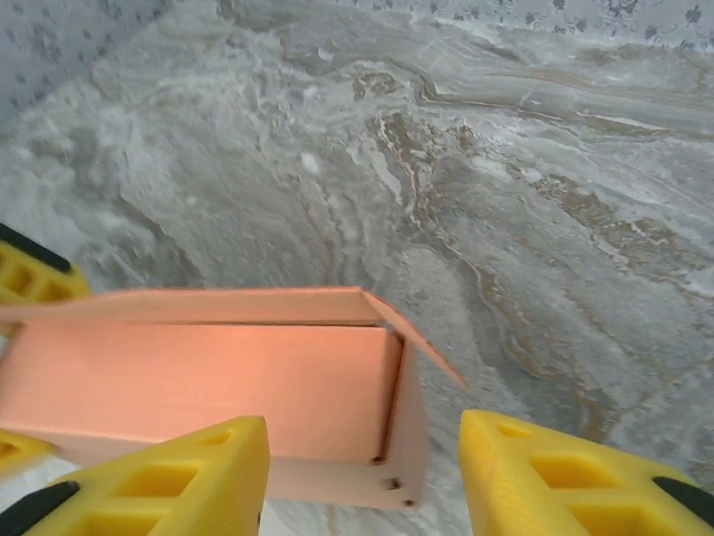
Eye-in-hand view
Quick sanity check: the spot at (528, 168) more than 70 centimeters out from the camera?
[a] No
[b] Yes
[a] No
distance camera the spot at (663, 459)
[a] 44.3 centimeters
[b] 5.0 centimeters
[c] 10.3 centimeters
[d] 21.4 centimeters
[d] 21.4 centimeters
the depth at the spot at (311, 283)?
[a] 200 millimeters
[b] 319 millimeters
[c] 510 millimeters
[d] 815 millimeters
[b] 319 millimeters
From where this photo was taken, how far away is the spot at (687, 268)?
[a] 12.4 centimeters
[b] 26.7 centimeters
[b] 26.7 centimeters
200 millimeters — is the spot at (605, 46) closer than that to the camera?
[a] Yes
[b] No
[b] No
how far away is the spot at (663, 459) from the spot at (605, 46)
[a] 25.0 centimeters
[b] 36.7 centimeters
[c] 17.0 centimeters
[b] 36.7 centimeters
